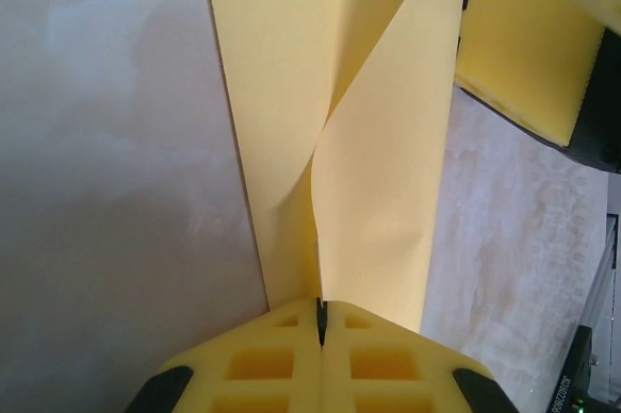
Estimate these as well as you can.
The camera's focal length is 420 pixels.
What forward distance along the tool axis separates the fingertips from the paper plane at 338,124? 2.3cm
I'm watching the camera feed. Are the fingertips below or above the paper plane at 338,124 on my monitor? below
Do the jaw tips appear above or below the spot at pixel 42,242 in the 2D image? below
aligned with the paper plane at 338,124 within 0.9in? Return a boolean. false
